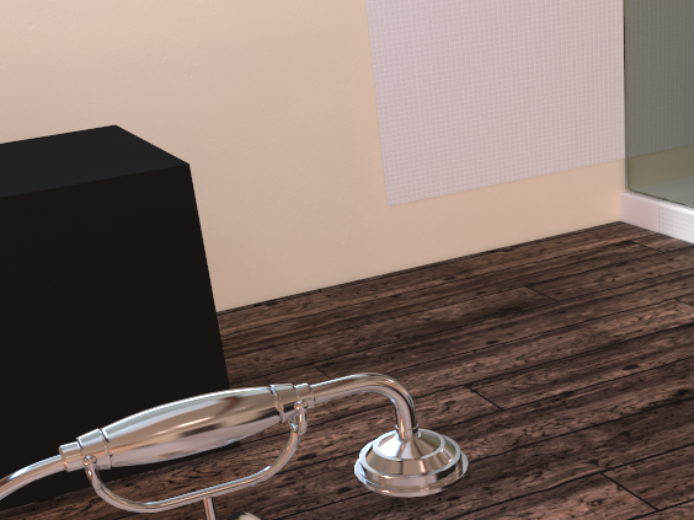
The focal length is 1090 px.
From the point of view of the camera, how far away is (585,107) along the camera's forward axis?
4.33 metres

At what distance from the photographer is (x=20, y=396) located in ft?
8.45

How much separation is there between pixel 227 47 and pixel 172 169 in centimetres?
123

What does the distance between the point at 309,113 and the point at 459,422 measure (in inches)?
56.8

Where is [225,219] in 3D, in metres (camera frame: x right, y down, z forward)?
(-0.43, -0.14, 3.85)

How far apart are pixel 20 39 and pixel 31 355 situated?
4.23ft

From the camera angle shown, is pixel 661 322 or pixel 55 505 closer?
pixel 55 505

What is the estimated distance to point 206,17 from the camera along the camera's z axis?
144 inches

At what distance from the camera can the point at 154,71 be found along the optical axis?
3.62m

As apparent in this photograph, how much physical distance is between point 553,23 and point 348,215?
106 cm

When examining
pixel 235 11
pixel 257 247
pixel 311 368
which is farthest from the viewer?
pixel 257 247

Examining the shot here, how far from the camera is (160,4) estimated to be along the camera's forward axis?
358cm

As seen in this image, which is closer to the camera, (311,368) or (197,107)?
(311,368)

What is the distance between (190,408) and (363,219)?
348 centimetres

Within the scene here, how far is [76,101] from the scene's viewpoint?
3543 millimetres

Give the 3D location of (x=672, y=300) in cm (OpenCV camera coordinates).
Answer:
(107, 13, 359)

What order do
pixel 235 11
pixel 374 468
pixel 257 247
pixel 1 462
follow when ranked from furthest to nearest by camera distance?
pixel 257 247, pixel 235 11, pixel 1 462, pixel 374 468

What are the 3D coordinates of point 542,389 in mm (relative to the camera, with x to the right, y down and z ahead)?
(542, 360, 3027)

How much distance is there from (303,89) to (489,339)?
3.68ft

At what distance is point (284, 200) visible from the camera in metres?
3.92

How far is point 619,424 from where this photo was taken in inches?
109

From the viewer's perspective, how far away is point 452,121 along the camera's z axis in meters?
4.11

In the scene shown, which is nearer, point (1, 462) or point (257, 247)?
point (1, 462)
